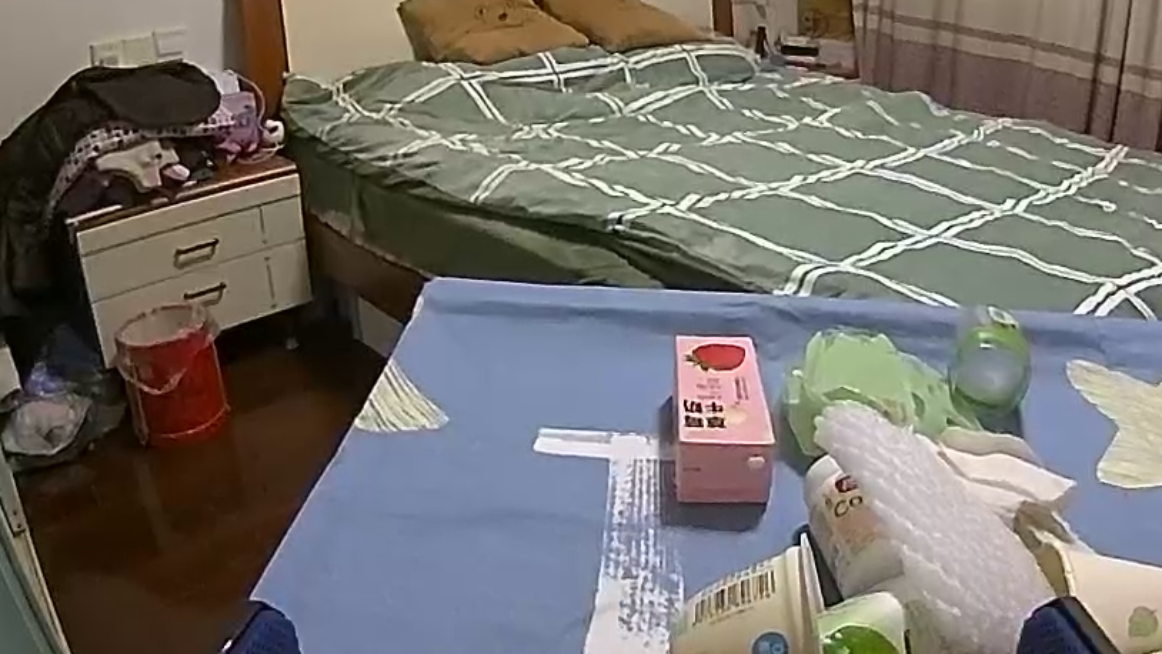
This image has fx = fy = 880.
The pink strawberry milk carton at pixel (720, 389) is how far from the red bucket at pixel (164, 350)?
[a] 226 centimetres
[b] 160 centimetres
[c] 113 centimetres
b
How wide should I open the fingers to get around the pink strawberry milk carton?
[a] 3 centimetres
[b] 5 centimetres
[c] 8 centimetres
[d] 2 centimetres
b
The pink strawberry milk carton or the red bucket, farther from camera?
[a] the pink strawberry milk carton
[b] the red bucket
b
